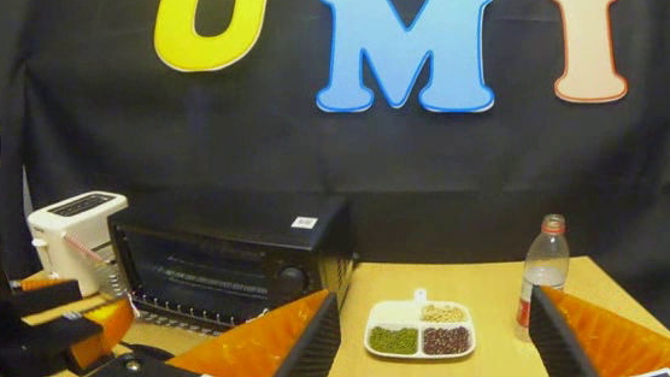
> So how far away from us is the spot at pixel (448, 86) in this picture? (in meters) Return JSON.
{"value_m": 0.636}
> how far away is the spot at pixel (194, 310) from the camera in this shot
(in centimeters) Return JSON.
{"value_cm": 50.7}
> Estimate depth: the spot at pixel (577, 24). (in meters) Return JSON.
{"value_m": 0.562}
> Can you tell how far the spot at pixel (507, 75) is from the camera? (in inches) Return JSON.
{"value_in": 24.2}
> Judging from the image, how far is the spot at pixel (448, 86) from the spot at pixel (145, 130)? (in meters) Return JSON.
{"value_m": 0.652}
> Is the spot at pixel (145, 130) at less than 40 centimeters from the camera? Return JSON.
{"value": false}
